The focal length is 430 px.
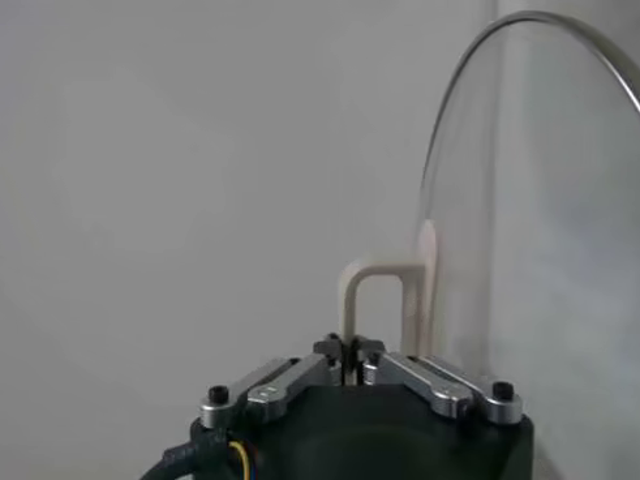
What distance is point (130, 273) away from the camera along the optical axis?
617mm

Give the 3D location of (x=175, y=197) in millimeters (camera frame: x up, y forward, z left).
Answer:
(59, 597, 201)

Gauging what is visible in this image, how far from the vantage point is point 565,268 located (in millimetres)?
362

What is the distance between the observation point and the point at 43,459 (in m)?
0.670

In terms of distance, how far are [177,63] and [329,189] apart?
26.1 cm

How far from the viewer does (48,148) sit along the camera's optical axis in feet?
1.960

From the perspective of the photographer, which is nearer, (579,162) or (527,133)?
(579,162)

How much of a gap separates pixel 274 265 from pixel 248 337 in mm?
113

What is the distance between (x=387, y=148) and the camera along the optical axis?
1.864ft

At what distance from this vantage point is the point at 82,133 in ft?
1.939

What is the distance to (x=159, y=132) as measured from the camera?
585mm

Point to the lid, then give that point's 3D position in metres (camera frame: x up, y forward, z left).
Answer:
(581, 210), at (0.023, 0.334, -0.207)

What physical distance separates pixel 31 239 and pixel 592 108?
2.290ft

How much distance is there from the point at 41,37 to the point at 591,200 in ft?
2.219

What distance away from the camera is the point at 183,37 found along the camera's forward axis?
1.853ft

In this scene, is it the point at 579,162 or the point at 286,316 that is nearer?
the point at 579,162

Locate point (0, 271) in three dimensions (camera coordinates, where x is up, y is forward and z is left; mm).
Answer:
(-47, 630, 471)

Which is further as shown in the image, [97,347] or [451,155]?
[97,347]
